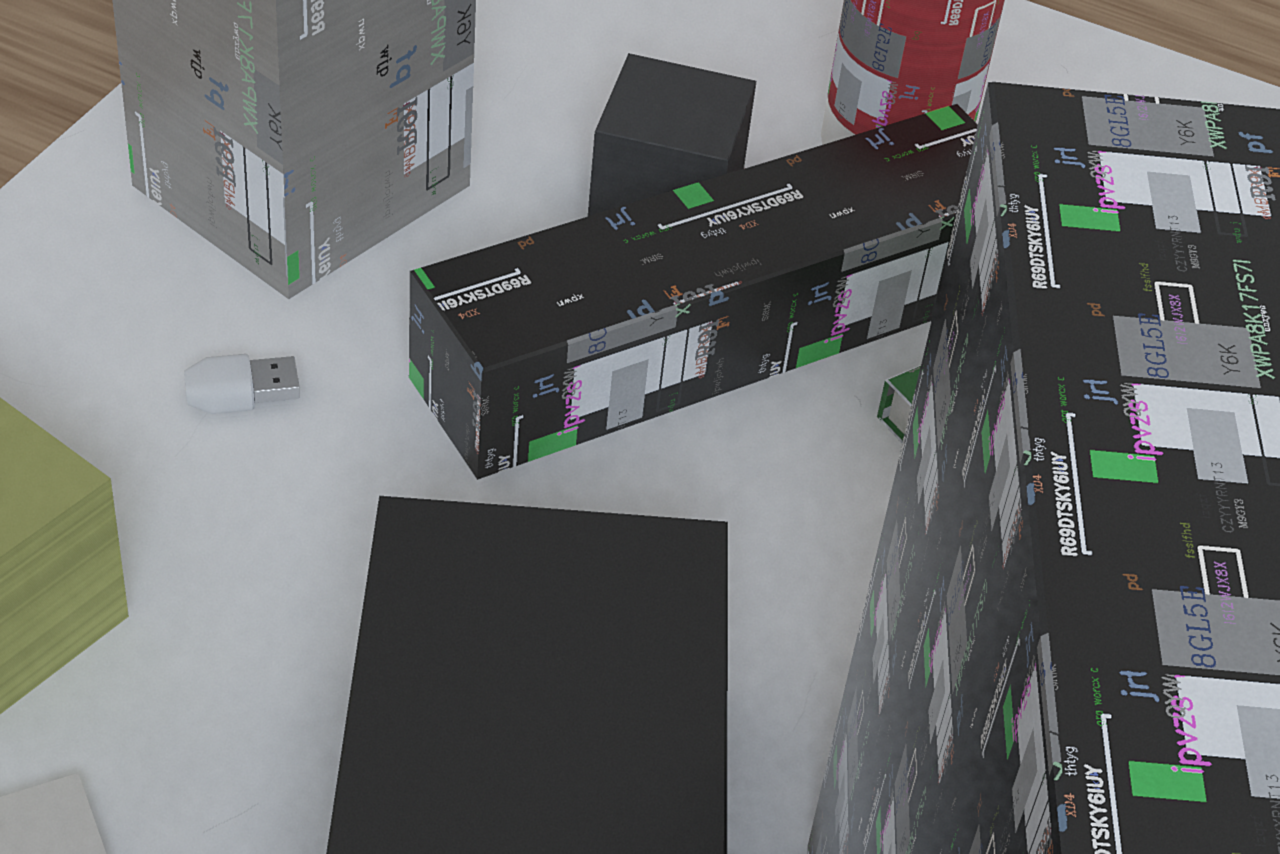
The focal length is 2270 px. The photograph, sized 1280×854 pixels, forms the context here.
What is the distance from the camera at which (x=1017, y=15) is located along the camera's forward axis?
74.7 centimetres

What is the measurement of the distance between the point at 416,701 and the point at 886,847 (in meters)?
0.112

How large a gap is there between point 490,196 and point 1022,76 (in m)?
0.182

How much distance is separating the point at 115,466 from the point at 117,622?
0.171ft

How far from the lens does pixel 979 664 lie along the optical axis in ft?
1.051

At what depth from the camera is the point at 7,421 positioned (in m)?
0.518

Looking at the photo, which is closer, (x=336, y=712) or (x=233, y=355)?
(x=336, y=712)

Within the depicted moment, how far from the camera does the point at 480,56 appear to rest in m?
0.708

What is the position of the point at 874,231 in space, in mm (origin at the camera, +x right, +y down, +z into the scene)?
(62, -52, 603)

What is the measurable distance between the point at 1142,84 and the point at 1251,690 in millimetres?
479

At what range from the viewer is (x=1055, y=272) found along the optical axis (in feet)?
1.073

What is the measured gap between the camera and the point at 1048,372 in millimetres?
312

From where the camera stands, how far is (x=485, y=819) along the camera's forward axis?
1.450ft

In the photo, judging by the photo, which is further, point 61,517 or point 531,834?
point 61,517

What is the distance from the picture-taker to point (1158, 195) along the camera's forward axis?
1.120ft

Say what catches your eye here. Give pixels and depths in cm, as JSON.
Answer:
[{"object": "box", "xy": [686, 292], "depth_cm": 58.0}]

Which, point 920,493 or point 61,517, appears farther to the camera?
point 61,517

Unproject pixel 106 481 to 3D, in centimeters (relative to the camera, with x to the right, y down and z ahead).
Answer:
(-12.0, 1.2, 50.8)
